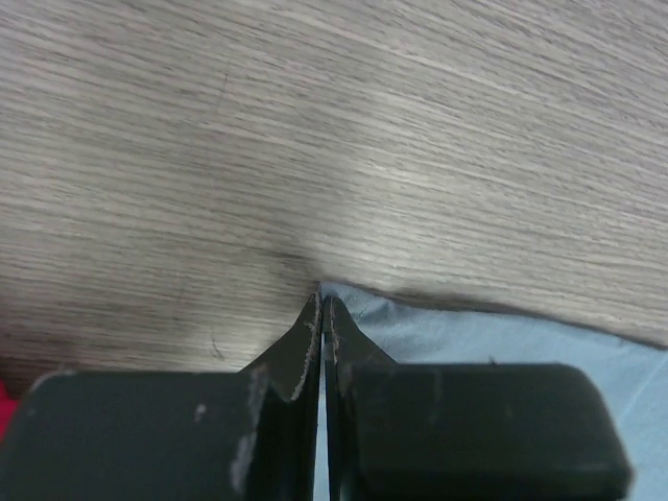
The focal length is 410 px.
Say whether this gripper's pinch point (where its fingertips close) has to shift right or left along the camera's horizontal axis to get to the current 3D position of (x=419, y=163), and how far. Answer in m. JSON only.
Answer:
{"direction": "right", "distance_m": 0.033}

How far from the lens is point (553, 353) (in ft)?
0.619

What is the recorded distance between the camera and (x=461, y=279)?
165 millimetres

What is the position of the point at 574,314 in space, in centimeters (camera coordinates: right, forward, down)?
(11.0, 18.6, 2.8)

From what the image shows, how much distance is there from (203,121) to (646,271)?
0.657 ft

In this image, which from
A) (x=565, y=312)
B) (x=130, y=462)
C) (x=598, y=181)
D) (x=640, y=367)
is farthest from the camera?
(x=640, y=367)

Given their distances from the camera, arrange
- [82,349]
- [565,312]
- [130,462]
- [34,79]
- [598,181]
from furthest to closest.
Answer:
[565,312] → [598,181] → [82,349] → [34,79] → [130,462]

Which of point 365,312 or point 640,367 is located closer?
point 365,312

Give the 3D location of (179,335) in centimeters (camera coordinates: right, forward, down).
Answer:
(-5.6, 14.5, 2.9)

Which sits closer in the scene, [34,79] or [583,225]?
[34,79]

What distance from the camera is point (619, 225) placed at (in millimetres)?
174

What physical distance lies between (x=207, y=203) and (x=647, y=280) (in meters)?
0.197

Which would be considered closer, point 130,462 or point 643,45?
point 130,462

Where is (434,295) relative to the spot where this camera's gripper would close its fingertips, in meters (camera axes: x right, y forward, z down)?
(0.043, 0.015, -0.001)

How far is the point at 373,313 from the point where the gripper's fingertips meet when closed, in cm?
2.2

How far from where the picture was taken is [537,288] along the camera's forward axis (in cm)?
17.5

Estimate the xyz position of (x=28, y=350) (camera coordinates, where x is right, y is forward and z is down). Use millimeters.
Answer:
(-102, 135, 32)

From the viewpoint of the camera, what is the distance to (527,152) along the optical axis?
152mm

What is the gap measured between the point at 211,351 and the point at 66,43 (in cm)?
10.5

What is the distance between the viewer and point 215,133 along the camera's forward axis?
0.125 metres

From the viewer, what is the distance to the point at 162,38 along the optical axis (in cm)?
11.3

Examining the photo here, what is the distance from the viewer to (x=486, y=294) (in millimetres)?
170

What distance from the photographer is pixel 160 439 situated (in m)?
0.030

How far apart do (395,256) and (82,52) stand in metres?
0.115

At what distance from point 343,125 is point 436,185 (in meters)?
0.041

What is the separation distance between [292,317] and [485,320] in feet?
0.270

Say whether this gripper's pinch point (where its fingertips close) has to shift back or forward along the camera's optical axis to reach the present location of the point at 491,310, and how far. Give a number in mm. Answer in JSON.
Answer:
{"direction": "forward", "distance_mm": 24}
